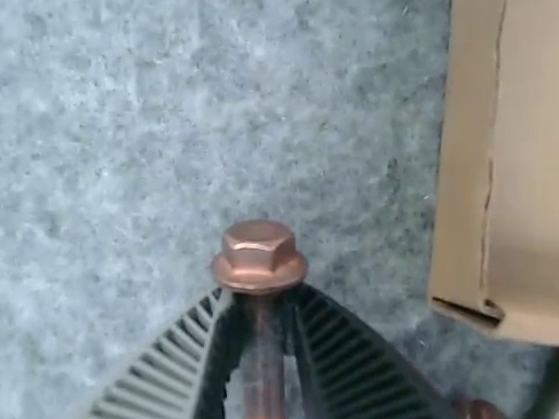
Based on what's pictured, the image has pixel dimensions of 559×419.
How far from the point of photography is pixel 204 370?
94 millimetres

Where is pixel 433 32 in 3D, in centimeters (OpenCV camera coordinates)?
(4.7, -5.4, 15.9)

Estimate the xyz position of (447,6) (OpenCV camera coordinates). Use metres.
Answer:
(0.051, -0.062, 0.160)

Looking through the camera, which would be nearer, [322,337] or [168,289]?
[322,337]

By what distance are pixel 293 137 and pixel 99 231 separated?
63 millimetres

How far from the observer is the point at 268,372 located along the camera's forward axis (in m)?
0.12

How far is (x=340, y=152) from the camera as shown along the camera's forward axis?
0.514 feet

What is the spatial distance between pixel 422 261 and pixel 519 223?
0.04 m

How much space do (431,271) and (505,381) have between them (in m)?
0.04

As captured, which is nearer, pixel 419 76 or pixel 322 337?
pixel 322 337

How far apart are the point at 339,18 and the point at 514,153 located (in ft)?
0.23

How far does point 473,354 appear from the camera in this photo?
153 mm

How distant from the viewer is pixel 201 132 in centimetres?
15.6

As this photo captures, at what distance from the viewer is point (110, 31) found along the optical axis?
15.6cm

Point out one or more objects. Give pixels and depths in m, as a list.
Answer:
- copper bolt (260,260): 0.114 m
- cardboard box (557,187): 0.161 m

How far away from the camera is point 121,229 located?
15.3 centimetres

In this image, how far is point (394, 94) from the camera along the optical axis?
0.519ft

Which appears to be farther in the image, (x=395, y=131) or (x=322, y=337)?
(x=395, y=131)
